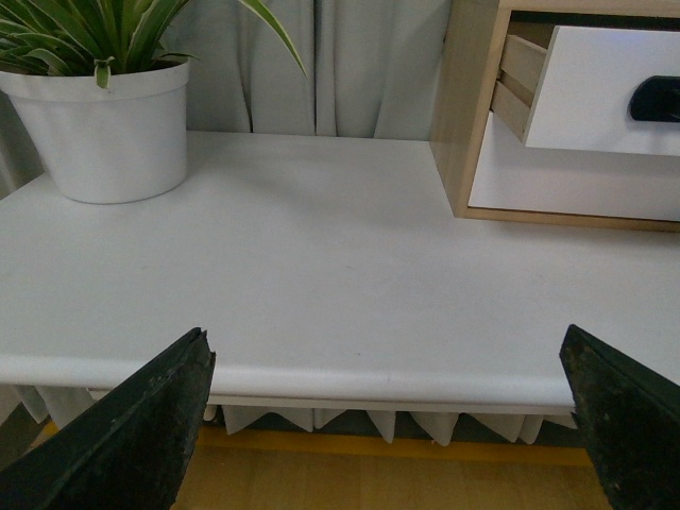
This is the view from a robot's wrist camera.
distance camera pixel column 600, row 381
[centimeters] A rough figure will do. 8
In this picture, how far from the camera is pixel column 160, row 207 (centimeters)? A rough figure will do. 47
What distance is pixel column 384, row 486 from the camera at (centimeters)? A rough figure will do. 92
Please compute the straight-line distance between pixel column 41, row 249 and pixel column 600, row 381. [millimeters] 451
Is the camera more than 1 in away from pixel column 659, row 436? Yes
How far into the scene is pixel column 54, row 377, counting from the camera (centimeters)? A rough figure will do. 28
